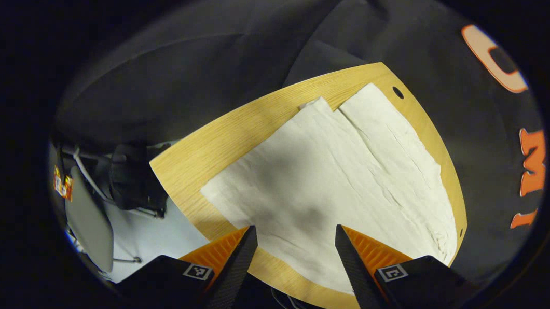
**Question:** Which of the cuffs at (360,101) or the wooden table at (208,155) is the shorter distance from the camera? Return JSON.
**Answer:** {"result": "wooden table"}

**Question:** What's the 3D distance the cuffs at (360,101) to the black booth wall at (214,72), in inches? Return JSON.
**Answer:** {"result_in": 19.2}

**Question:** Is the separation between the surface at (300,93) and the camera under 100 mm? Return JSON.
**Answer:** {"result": false}

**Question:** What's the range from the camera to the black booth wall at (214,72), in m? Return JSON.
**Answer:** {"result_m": 0.499}

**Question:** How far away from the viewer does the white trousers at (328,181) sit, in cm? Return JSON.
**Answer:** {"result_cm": 23.2}

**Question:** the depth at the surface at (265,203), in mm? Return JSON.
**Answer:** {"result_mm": 201}

